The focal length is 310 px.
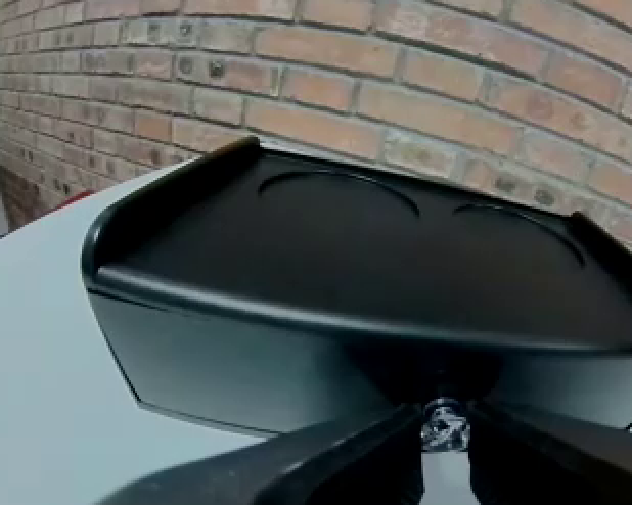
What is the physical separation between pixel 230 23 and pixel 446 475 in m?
0.61

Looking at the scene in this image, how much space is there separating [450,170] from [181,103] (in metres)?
0.50

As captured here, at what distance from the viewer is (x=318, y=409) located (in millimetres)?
125

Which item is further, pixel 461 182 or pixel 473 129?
pixel 461 182

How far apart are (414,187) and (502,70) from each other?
0.28 m

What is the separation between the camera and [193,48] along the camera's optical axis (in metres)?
0.51

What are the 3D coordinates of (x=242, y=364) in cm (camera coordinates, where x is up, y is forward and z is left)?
(-4.3, 12.4, 3.0)

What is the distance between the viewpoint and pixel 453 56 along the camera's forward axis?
0.33 m

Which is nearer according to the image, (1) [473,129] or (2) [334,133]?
(1) [473,129]

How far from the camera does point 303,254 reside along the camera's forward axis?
0.416 feet

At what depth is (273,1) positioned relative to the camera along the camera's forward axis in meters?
0.41

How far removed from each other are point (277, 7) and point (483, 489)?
569 mm

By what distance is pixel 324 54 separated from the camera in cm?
41.2

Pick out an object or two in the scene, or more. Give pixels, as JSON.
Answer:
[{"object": "small shiny knob", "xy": [440, 424]}]

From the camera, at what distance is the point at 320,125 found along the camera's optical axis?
0.46 metres

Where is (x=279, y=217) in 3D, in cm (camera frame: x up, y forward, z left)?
(1.5, 14.5, 1.7)

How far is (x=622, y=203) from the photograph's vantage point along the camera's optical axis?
0.954 feet
